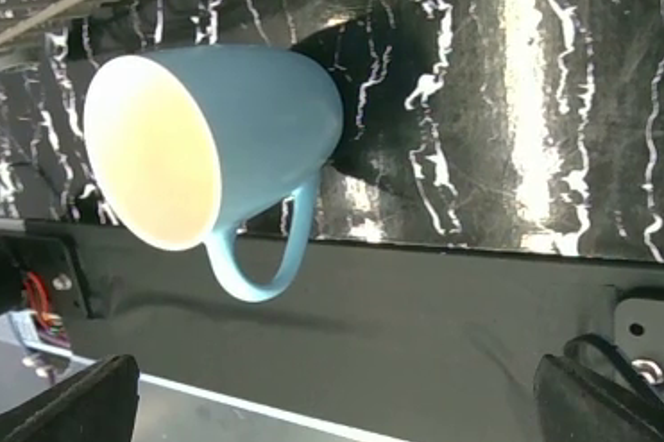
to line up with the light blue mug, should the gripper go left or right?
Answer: left
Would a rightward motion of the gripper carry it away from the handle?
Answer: yes
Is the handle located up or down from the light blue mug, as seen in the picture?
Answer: down
